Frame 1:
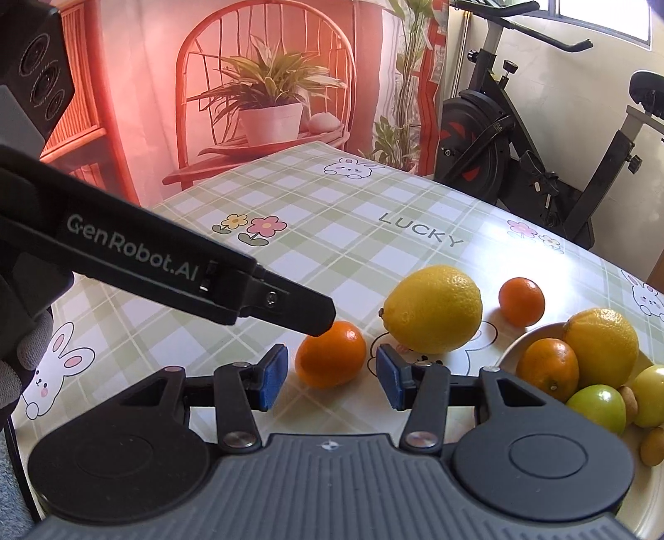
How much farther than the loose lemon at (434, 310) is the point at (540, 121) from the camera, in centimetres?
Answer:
74.0
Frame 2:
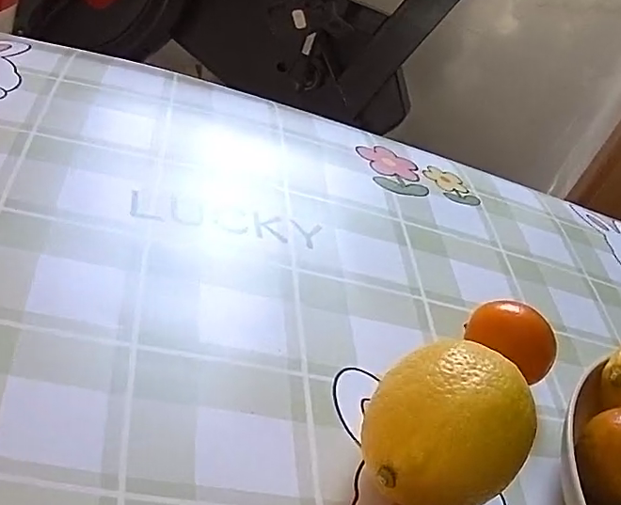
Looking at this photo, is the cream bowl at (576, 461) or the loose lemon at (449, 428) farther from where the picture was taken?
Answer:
cream bowl
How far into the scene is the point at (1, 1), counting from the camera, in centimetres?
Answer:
95.6
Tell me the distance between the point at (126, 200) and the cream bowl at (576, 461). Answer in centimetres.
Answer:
21.2
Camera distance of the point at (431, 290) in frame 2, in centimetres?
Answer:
32.7
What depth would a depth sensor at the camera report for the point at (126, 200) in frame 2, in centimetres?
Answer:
29.7
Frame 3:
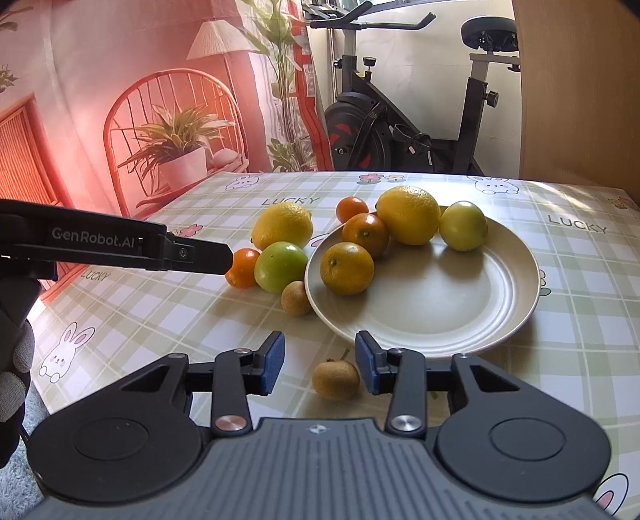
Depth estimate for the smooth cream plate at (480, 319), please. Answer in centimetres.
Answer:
19.0
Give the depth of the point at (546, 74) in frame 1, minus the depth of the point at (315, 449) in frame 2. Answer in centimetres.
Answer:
54.6
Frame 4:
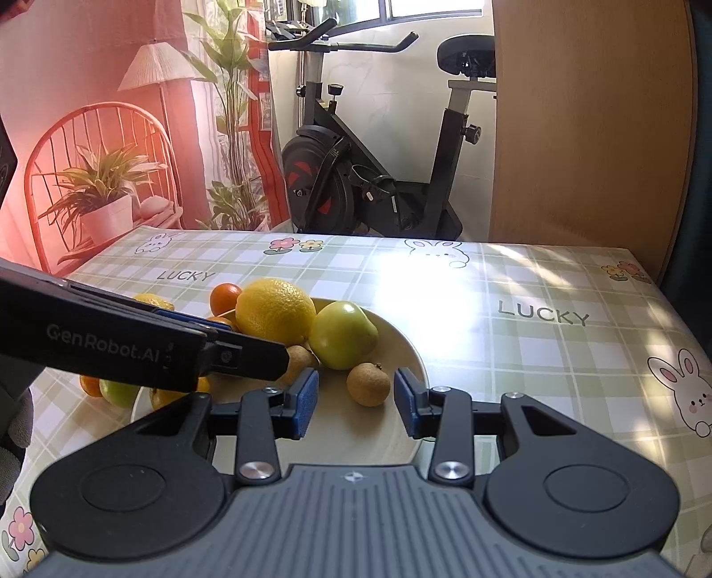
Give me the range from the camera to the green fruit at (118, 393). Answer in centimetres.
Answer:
18.7
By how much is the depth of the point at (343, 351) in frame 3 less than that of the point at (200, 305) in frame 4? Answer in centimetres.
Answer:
11.5
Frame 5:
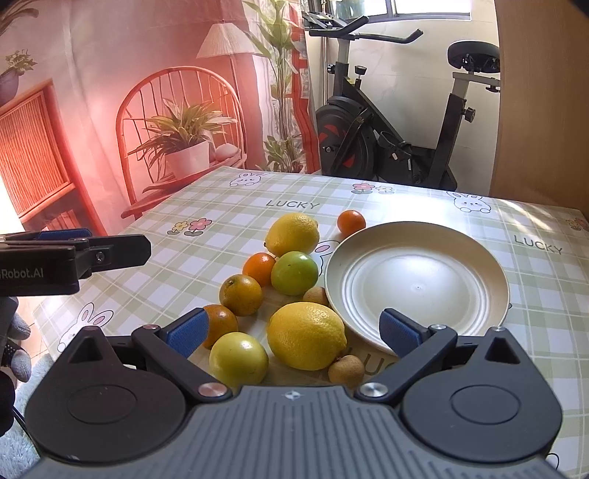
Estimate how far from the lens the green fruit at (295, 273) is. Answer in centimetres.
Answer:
26.3
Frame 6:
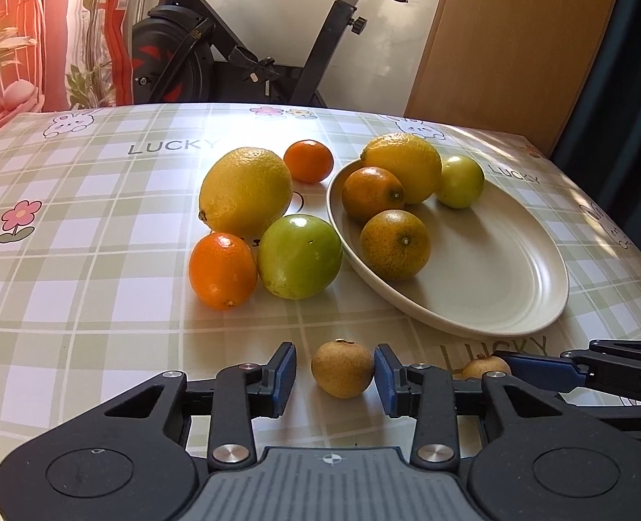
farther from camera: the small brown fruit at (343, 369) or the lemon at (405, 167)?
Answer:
lemon
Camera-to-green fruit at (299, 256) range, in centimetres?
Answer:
17.1
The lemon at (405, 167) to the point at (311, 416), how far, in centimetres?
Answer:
17.7
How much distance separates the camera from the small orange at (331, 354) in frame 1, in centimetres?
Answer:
15.9
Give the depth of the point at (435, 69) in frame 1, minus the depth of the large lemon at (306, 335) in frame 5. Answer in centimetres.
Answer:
63.9
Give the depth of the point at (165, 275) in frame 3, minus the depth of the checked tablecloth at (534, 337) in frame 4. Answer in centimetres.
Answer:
9.5
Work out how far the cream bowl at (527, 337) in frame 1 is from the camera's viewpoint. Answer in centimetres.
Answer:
16.3
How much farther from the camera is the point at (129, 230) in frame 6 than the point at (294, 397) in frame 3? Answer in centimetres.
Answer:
3.1
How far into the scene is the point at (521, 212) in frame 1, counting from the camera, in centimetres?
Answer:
89.7
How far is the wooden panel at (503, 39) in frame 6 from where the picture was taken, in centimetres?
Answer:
45.3
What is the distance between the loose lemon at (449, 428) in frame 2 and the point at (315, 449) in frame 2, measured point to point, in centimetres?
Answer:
5.3
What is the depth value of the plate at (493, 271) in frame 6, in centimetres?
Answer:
23.5
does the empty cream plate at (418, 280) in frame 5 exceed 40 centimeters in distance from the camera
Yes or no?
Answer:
No
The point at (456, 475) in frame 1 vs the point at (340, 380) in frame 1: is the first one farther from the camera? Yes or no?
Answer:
No
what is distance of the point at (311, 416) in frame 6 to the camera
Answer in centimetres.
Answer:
14.7
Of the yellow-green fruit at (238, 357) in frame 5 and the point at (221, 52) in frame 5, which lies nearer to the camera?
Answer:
yellow-green fruit at (238, 357) in frame 5
